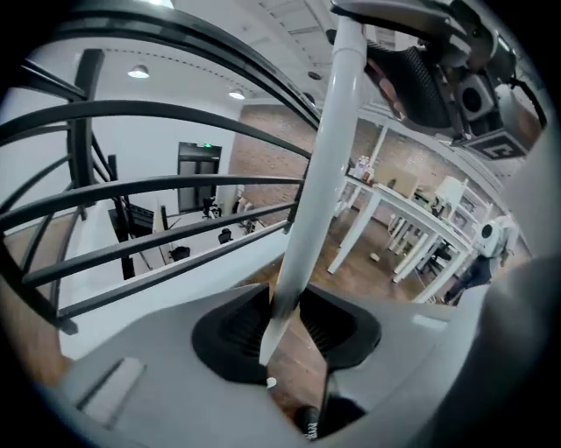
What's the camera depth reading for pixel x=343, y=271? Say it as you would aloud.
Answer: Four feet
Tell me the distance from the viewpoint to pixel x=239, y=149. Say it as you would aloud.
Answer: Eighteen feet
Now find how far pixel x=343, y=271 is from pixel x=173, y=162. Say it as you would aloud.
Answer: Twenty feet
